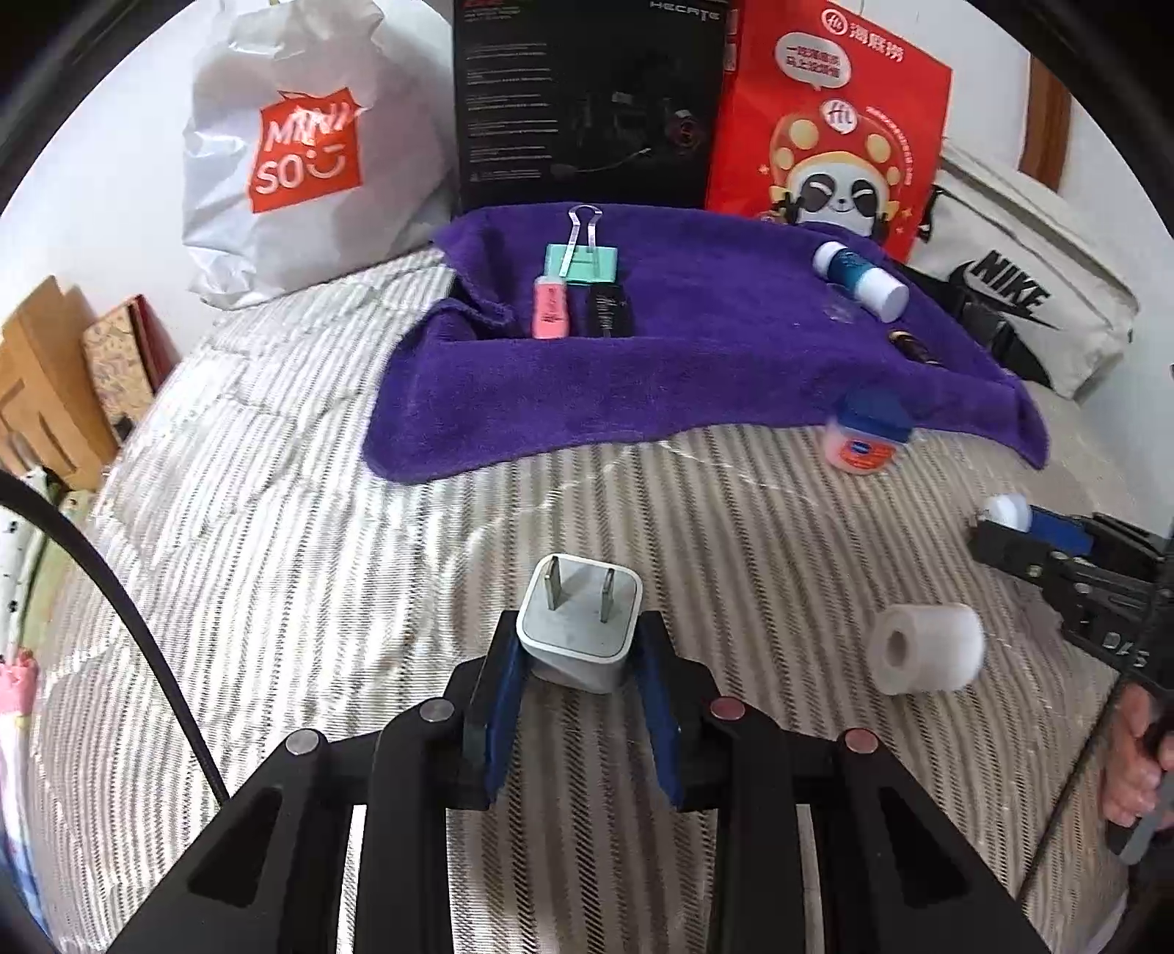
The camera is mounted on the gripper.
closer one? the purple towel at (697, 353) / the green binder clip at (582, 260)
the purple towel
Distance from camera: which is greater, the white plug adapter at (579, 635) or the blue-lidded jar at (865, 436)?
the blue-lidded jar
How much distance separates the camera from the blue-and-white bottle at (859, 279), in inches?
10 in
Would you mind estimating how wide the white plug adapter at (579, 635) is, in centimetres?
3 cm
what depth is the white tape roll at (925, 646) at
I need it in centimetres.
10 cm
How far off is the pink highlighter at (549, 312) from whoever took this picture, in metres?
0.21 m
